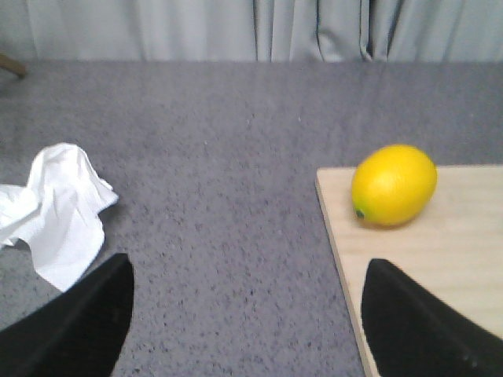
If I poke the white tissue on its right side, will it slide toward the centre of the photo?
no
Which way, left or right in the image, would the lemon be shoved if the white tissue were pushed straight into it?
right
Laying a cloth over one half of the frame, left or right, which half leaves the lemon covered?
right
